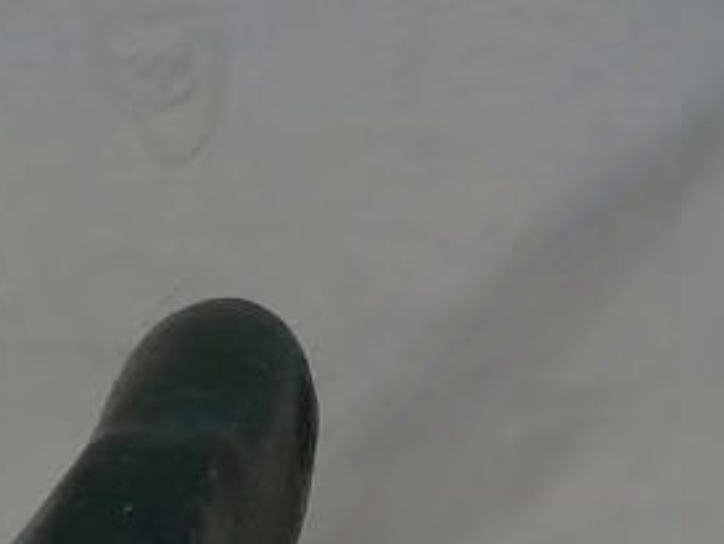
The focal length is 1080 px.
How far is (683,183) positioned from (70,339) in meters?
0.189

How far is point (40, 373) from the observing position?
35.0cm

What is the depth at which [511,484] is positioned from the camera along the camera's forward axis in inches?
14.70

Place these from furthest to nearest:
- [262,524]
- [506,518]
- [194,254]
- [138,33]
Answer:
[506,518], [194,254], [138,33], [262,524]

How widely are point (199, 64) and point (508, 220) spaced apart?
94mm

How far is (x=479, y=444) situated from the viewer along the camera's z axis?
36.3 cm

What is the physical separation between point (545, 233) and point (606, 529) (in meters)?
0.134

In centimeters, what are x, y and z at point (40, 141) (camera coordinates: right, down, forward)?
(-8.3, -3.4, 30.3)

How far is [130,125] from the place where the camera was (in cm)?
29.8

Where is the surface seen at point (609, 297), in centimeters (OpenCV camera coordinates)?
(7.6, 0.8, 32.4)

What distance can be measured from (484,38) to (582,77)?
2.8 cm

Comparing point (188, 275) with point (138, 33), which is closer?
point (138, 33)

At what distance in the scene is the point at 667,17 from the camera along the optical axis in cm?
27.2

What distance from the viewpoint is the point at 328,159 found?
301 millimetres

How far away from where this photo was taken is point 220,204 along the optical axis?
31.1 centimetres

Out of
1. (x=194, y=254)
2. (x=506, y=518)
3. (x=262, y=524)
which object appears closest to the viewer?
(x=262, y=524)

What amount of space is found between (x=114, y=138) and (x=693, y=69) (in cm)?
15.5

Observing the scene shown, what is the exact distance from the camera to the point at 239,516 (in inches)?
2.98

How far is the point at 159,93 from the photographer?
0.958ft

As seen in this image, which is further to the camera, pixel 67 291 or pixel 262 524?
pixel 67 291

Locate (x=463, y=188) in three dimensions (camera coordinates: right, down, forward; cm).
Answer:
(2.9, -2.3, 30.5)

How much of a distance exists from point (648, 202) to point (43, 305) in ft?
0.592

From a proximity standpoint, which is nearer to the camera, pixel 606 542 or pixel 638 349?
pixel 638 349
